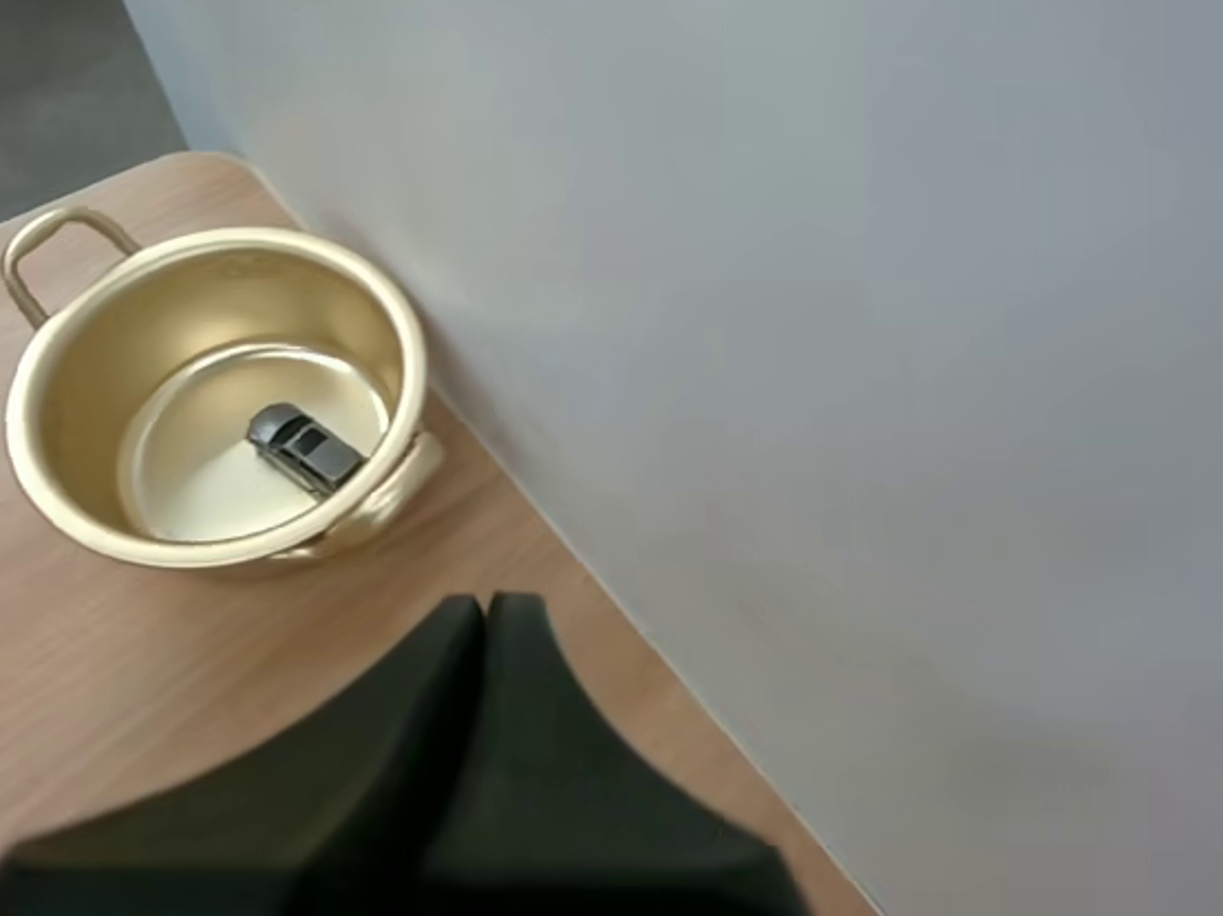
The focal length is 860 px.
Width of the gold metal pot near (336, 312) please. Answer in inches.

approx. 6 inches

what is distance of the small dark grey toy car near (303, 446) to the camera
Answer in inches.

approx. 15 inches

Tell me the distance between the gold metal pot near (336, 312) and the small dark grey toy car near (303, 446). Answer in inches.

approx. 3 inches

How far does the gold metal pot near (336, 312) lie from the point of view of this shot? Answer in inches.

approx. 16 inches

